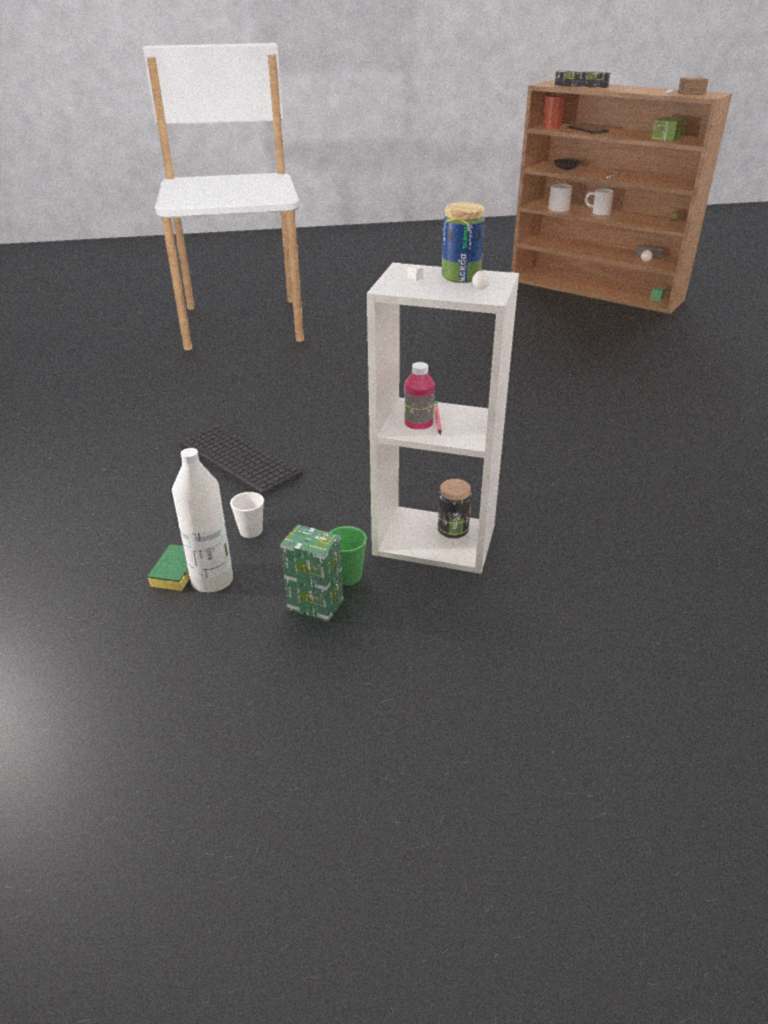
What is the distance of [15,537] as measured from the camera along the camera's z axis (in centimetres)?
173.0

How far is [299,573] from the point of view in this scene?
1456 mm

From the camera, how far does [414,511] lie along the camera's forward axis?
177.9 centimetres

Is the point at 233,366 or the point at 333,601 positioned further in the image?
the point at 233,366

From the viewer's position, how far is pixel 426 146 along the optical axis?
3660mm

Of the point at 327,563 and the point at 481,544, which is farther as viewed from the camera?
the point at 481,544

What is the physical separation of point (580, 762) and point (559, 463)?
36.24 inches

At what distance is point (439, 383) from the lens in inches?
92.65

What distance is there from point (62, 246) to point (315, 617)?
283.6 centimetres

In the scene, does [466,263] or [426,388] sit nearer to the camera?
[466,263]

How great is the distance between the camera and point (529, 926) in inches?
40.30

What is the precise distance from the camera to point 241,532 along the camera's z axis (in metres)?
1.722

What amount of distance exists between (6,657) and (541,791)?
0.999 m

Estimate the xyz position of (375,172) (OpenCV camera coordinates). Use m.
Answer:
(-0.041, -1.646, 3.687)

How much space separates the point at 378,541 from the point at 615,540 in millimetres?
535

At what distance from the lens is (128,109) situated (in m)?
3.356

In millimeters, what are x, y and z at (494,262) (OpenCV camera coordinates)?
(480, -1085, 3305)
